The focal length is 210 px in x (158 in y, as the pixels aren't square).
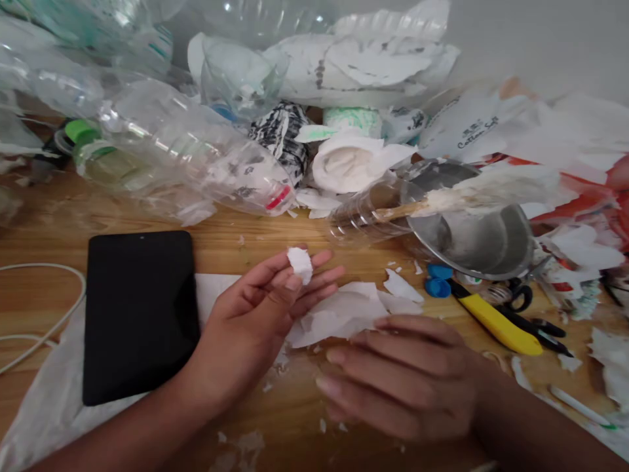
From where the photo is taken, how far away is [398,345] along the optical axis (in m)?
0.126

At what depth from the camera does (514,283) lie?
0.326 metres

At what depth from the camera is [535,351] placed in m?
0.287

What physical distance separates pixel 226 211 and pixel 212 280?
97 millimetres

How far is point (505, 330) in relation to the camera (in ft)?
0.922

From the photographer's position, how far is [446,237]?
328mm

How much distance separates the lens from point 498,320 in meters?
0.282

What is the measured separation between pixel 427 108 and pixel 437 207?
291 millimetres

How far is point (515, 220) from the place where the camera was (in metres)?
0.298

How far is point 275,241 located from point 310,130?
0.148 m

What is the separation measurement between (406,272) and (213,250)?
0.234m

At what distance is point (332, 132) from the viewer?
0.203 meters

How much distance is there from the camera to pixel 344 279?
0.243 m

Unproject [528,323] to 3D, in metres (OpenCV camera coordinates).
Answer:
(0.281, 0.156, 0.307)

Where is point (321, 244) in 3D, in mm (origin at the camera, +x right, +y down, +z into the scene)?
(7, 13, 247)

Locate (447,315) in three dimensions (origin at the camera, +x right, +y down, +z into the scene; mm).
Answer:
(162, 130, 274)

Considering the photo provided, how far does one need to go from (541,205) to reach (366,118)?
0.318 m
